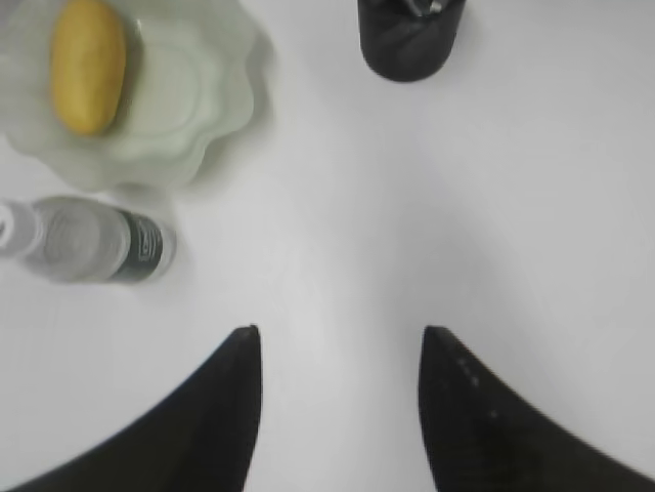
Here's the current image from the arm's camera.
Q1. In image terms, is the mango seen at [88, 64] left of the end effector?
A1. Yes.

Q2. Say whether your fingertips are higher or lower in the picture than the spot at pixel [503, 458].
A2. Higher.

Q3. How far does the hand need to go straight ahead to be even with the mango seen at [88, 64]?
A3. 31.0 centimeters.

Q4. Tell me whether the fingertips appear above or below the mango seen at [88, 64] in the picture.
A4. Below.

